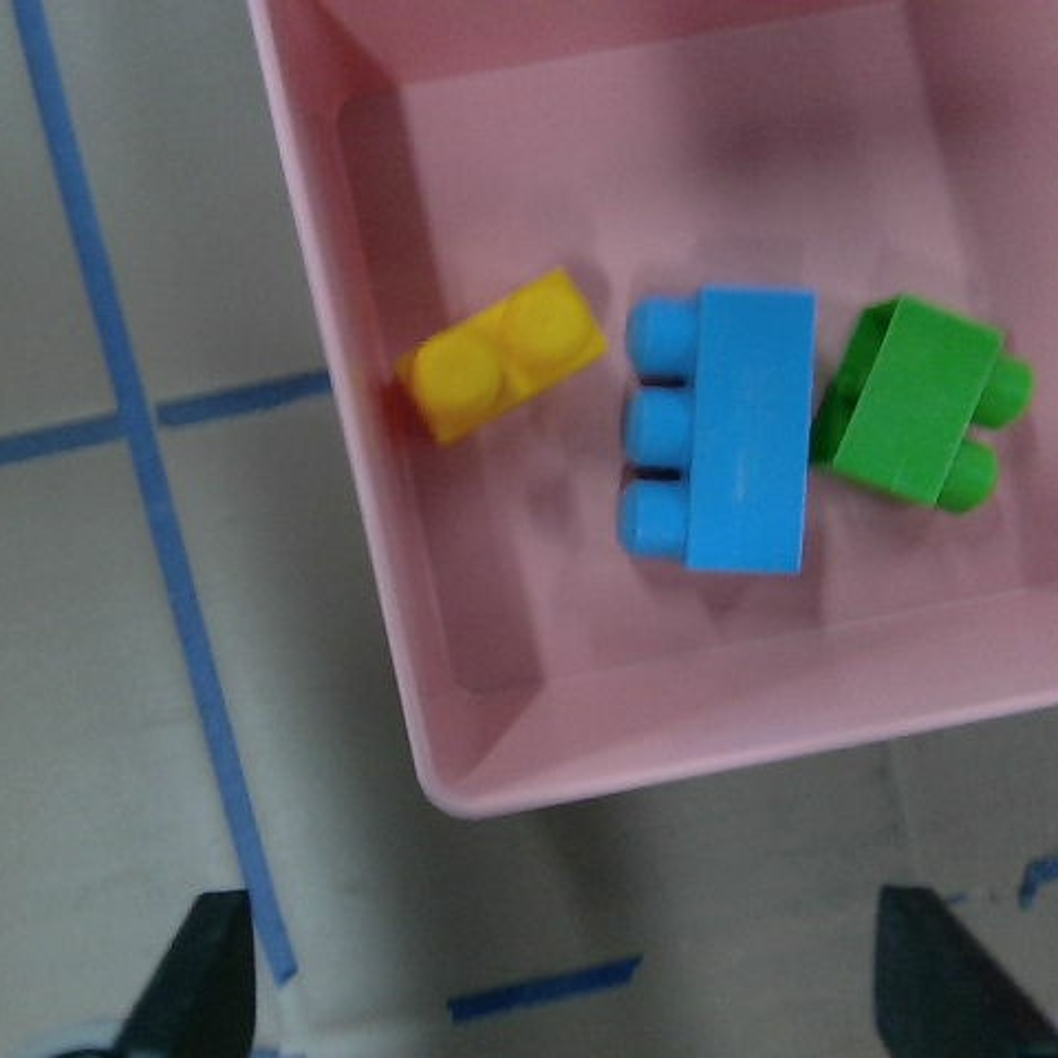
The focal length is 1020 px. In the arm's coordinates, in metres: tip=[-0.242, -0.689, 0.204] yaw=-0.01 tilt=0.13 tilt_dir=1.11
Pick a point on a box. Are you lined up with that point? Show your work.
Box: at (726, 706)
Where the gripper would land: (502, 705)
Gap right in the picture ≈ 0.066 m
Gap up in the picture ≈ 0.004 m
Picture right, in the arm's axes = (cos(yaw), sin(yaw)) = (cos(-0.01), sin(-0.01)) = (1.000, -0.010)
Picture up, in the arm's axes = (-sin(yaw), cos(yaw)) = (0.010, 1.000)
Move = gap right * picture right + gap up * picture up = 0.066 * (1.000, -0.010) + 0.004 * (0.010, 1.000) = (0.066, 0.003) m
Goal = tip + move = (-0.242, -0.689) + (0.066, 0.003) = (-0.176, -0.686) m
Length of the move = sqrt(0.066^2 + 0.003^2) = 0.066 m
Lined up (within 0.02 m)? 0.066 >= 0.02, so no
